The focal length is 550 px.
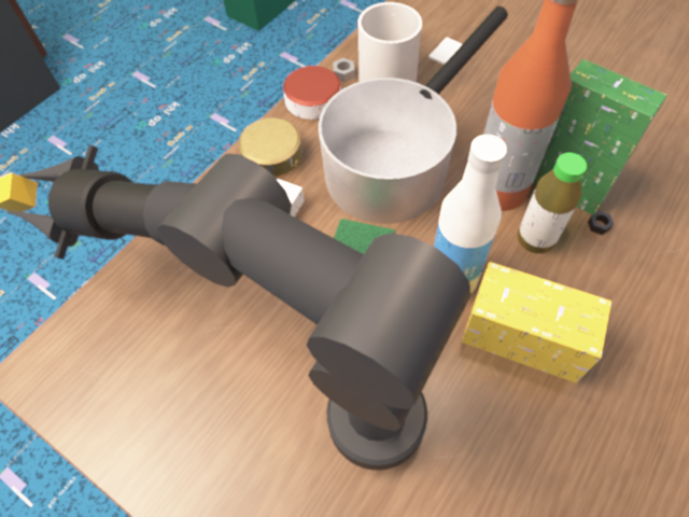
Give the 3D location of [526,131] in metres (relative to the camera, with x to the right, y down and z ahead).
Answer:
(0.200, -0.139, 0.602)

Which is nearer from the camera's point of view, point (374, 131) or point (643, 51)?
point (374, 131)

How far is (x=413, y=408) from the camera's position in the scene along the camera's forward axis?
56.1 cm

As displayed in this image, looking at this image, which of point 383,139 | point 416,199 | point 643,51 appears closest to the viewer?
point 416,199

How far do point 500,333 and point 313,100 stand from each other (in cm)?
42.7

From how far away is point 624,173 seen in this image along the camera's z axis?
752mm

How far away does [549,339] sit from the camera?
549 mm

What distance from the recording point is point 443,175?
693 mm

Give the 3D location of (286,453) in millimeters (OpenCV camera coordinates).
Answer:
(-59, 203, 576)

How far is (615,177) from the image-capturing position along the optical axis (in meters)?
0.651

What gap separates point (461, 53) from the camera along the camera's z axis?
729 mm

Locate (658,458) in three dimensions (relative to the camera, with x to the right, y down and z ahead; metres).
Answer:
(0.322, 0.205, 0.560)

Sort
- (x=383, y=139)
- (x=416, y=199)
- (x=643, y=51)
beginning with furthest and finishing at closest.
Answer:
(x=643, y=51)
(x=383, y=139)
(x=416, y=199)

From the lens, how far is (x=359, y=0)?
7.402ft

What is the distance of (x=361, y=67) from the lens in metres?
0.822

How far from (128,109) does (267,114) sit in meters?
1.344

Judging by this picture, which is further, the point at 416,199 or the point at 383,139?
the point at 383,139

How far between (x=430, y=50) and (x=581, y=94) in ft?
1.166

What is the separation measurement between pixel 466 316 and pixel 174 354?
13.41 inches

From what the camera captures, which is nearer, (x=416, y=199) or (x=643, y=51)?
(x=416, y=199)

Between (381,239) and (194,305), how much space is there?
37.0 centimetres

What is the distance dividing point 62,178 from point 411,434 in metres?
0.430

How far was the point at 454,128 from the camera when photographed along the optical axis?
26.64 inches
